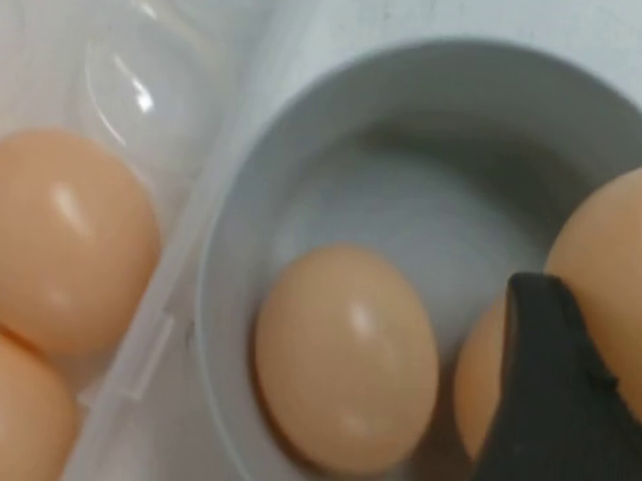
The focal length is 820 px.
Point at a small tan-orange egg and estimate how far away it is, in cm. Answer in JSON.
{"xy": [64, 241], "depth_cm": 19.7}
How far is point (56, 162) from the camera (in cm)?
20.4
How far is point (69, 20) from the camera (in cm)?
24.3
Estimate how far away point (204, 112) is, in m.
0.244
